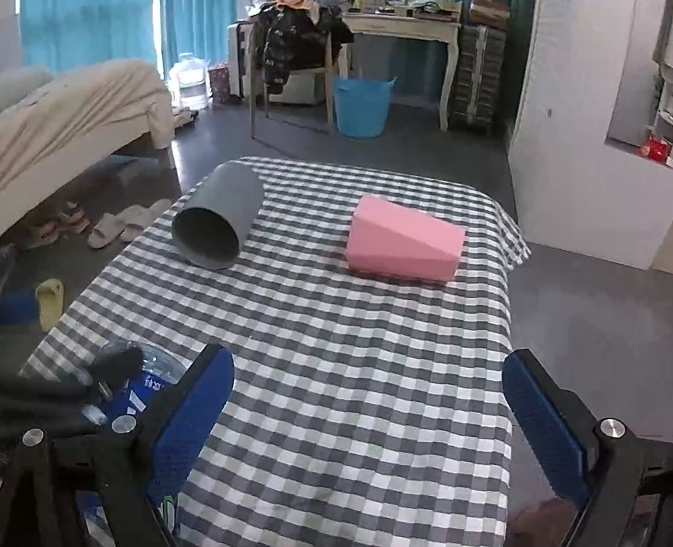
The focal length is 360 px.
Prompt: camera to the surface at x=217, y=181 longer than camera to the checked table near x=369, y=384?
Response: Yes

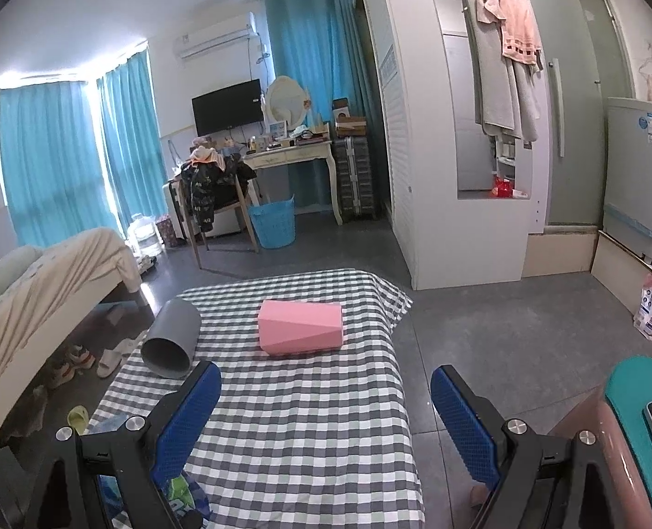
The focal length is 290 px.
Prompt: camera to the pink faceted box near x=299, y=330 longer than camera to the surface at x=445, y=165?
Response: No

